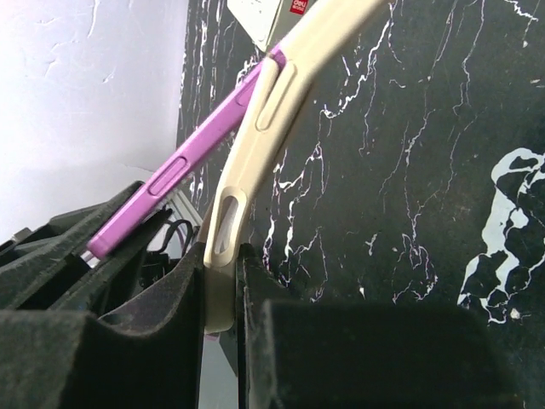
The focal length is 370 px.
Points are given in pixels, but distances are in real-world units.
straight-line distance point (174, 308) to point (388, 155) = 0.19 metres
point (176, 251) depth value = 0.55 metres
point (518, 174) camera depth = 0.17 metres
